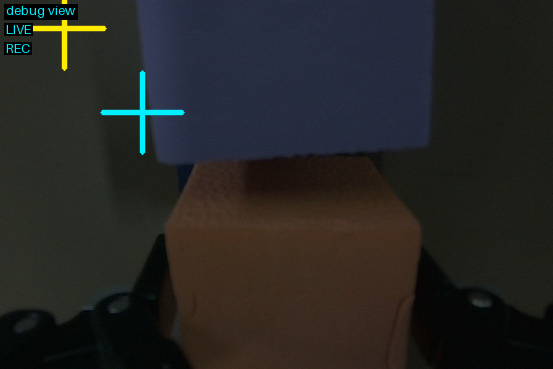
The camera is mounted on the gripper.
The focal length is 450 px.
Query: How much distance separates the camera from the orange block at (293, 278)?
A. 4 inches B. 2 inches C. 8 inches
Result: A
